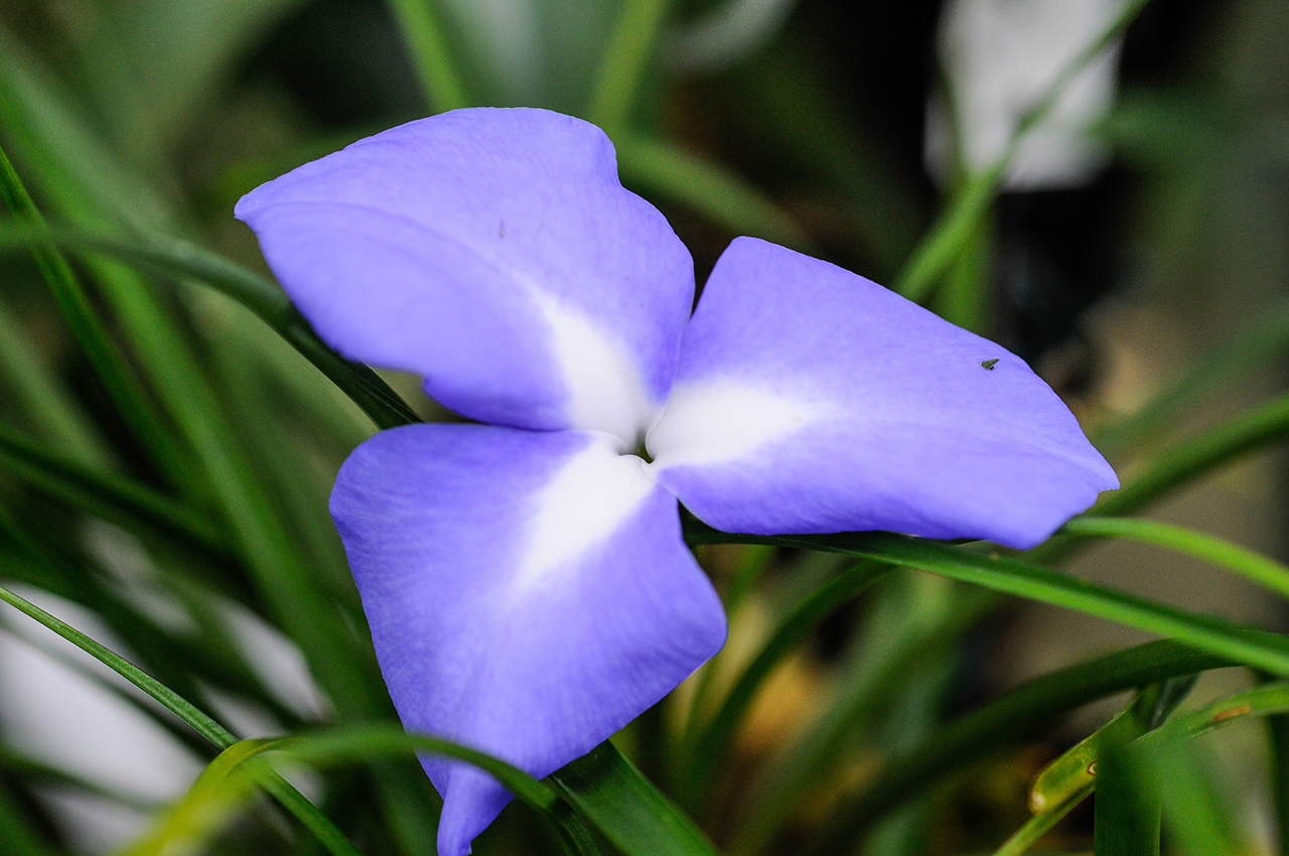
Input: Along the viewing direction, how far away is the side petal at pixel (x=861, y=413)?
Output: 7 centimetres
Input: What's the depth of the spot at pixel (x=378, y=263) in this frame?
Output: 7 centimetres
Input: So how far away from us is the spot at pixel (x=569, y=650) in this picture?
Output: 7 centimetres
Input: Quick one: depth of the spot at pixel (x=583, y=469)?
Output: 7 centimetres
Input: Judging from the image, how far is the spot at pixel (x=378, y=263) from the spot at pixel (x=569, y=650)?
Output: 3 centimetres
Input: What's the depth of the spot at pixel (x=596, y=689) in this frame?
Output: 7 centimetres
